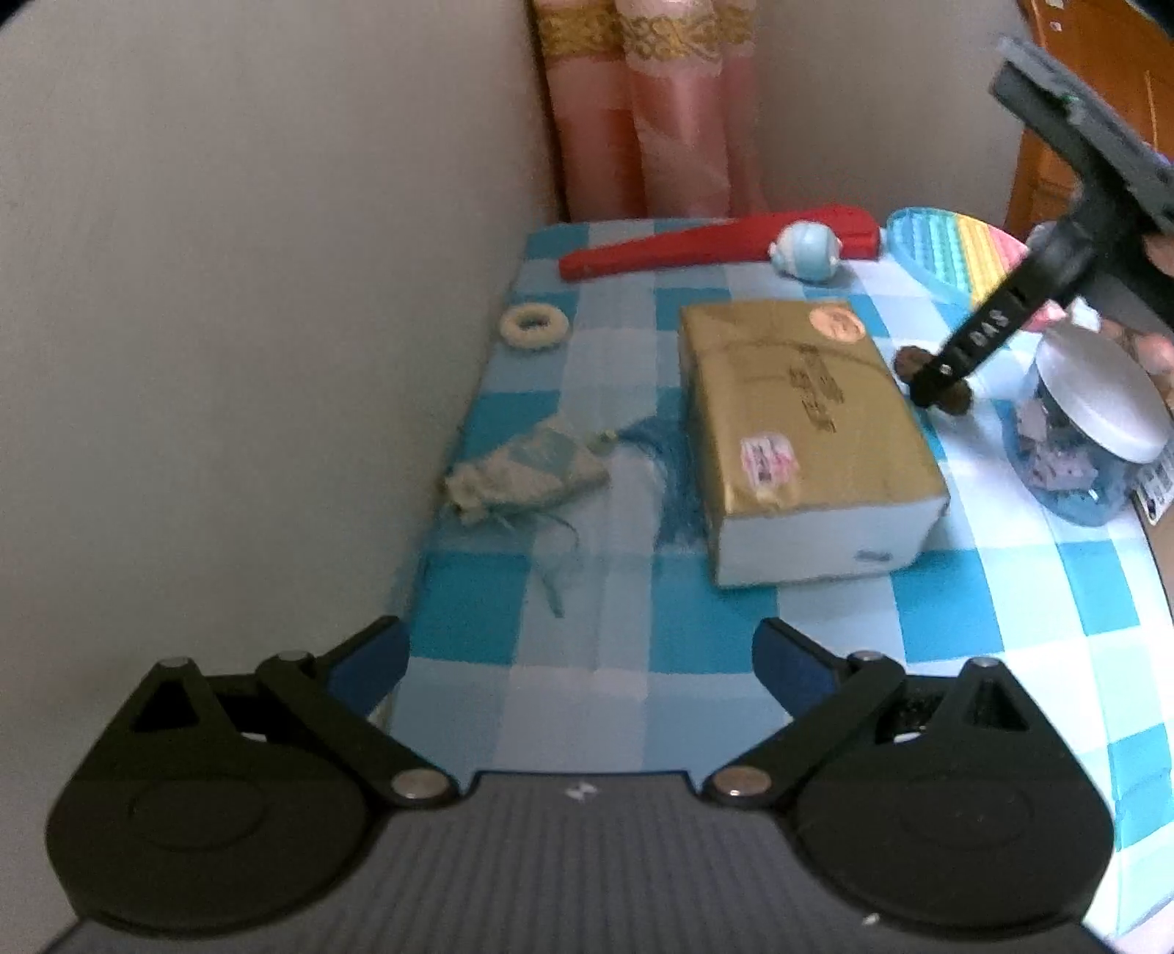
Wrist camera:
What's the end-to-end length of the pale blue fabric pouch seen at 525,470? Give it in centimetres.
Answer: About 8.6cm
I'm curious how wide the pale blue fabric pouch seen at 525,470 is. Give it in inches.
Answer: About 1.5in
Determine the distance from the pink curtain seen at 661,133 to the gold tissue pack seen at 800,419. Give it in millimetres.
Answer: About 396mm
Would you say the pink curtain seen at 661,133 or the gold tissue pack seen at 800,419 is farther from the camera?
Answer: The pink curtain
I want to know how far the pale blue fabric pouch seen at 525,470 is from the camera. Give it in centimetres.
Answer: About 25.2cm
